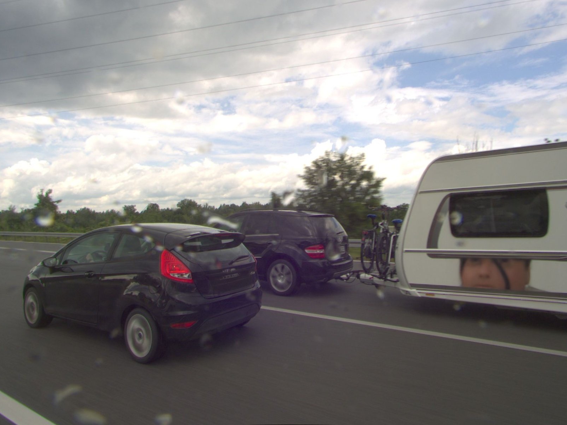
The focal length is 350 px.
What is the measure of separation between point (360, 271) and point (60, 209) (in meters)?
49.8

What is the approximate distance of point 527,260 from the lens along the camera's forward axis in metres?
4.68

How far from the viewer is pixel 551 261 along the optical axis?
15.0 feet

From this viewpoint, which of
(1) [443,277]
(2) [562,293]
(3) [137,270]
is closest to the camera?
(3) [137,270]

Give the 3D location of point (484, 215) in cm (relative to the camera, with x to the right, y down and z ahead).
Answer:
(291, 5, 500)

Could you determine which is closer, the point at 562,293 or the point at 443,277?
the point at 562,293

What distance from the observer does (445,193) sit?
16.9 feet

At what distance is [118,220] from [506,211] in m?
36.6

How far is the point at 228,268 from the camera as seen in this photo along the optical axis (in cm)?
324

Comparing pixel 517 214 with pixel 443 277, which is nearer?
pixel 517 214

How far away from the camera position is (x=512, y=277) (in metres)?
4.77

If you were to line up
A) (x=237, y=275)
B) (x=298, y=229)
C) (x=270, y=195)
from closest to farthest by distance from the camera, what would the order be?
(x=237, y=275), (x=298, y=229), (x=270, y=195)

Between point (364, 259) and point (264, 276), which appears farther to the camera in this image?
point (364, 259)

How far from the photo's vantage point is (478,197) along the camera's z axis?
5031mm

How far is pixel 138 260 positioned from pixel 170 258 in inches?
33.6

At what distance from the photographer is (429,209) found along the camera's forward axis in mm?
6526

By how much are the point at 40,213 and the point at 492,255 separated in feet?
166

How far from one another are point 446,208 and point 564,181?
5.62 ft

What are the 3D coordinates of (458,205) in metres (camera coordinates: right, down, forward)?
(2.58, -0.10, 5.09)

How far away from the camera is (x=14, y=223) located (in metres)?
46.1

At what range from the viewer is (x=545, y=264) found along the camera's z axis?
4.59 meters

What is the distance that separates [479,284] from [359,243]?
2050 mm

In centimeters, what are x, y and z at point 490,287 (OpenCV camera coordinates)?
(295, 102, 489)
